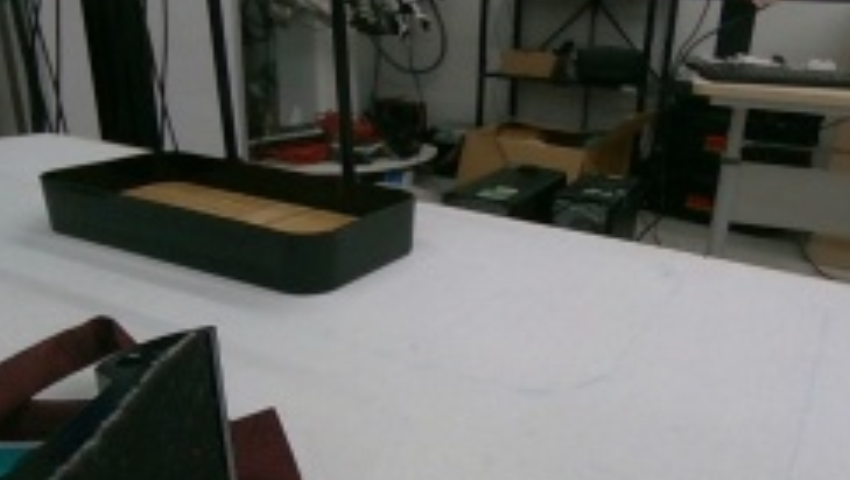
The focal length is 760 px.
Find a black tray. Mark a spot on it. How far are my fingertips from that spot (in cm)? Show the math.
Where the fingertips would meet: at (539, 375), depth: about 11.2 cm
Black tray: at (302, 264), depth: about 35.0 cm
Ahead = object depth - fingertip depth = 35.0 - 11.2 = 23.8 cm
Right of the fingertips: about -9.0 cm
Down from the fingertips: about -3.7 cm
Straight-line distance = sqrt(ahead^2 + right^2 + down^2) = sqrt(23.8^2 + (-9.0)^2 + (-3.7)^2) = 25.7 cm
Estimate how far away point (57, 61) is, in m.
1.626
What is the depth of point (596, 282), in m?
0.391
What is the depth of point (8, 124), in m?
2.015
